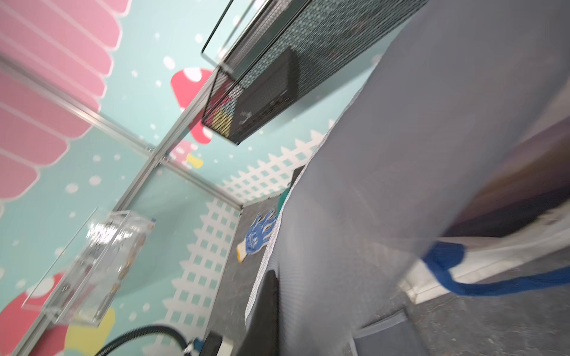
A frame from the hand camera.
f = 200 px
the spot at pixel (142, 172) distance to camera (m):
0.736
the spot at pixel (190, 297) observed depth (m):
0.756
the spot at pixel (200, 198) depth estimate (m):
0.897
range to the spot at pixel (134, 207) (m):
0.709
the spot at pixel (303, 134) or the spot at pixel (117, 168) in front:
spot at pixel (303, 134)
